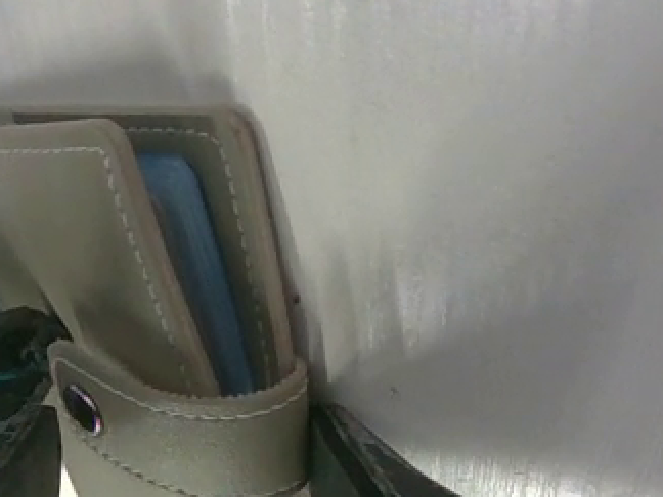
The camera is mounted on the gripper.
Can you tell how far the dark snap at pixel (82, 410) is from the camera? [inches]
The dark snap at pixel (82, 410) sits about 5.8 in away.
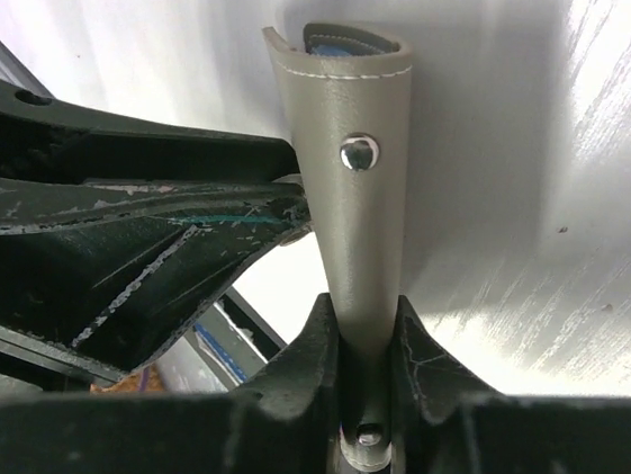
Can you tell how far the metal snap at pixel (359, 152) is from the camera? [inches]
The metal snap at pixel (359, 152) sits about 3.4 in away.
